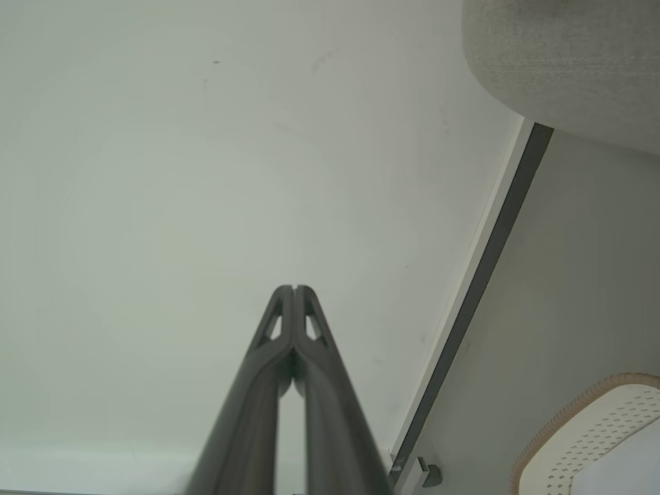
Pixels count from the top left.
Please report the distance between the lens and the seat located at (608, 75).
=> 0.205 metres.
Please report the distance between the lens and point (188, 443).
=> 0.907 metres.
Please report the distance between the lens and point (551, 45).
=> 0.233 metres.
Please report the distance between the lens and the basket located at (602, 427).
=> 0.405 metres.
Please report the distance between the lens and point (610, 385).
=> 0.352 metres.
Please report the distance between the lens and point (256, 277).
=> 0.696 metres.
